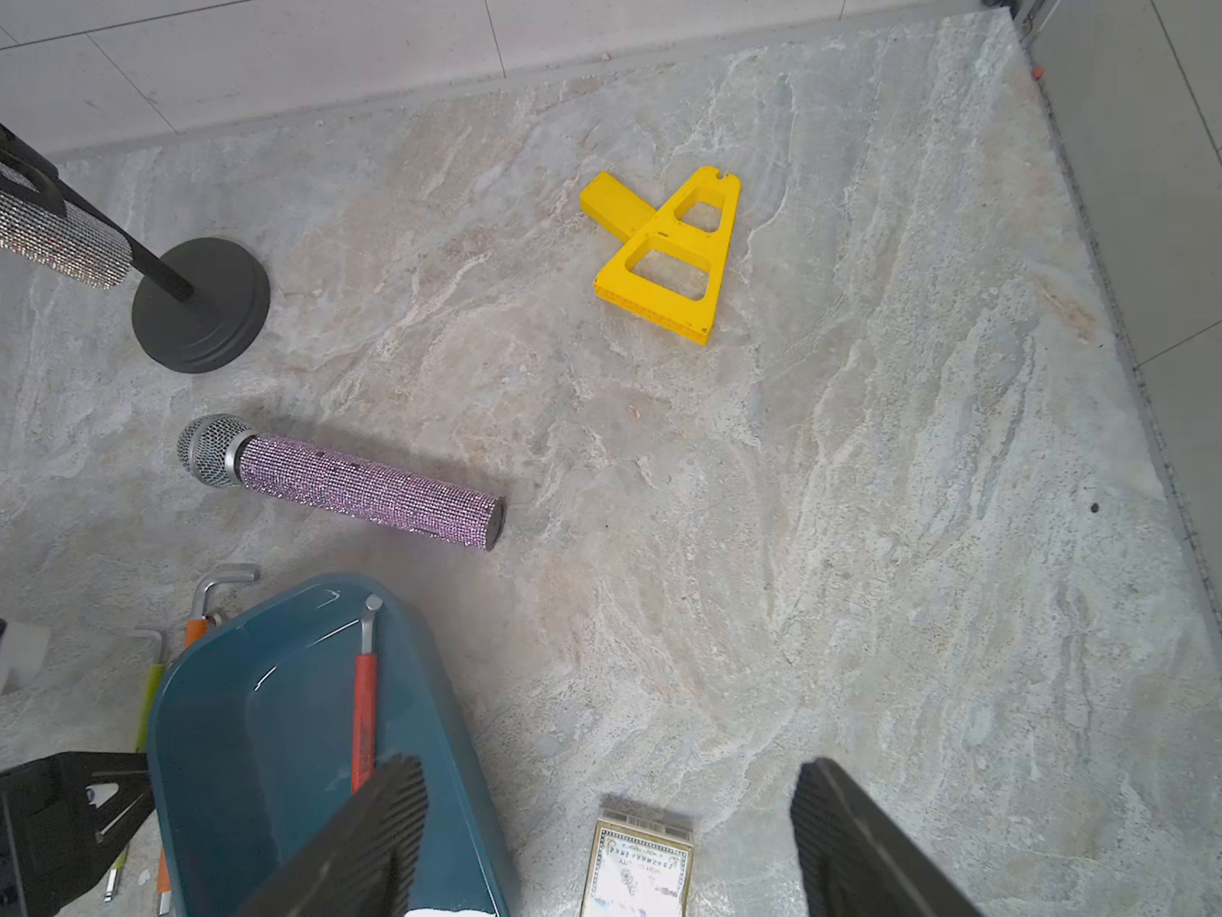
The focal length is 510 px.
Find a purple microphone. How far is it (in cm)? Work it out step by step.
Location: (229, 456)
Edge pixels: (179, 437), (497, 535)
Apparent span = sqrt((497 - 179)^2 + (535 - 437)^2) = 333 px
True span: about 26.5 cm
Depth = focal length * true span / apparent span = 510 * 26.5 / 333 = 40.6 cm
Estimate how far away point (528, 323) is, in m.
0.438
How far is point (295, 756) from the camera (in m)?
0.361
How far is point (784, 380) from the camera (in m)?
0.395
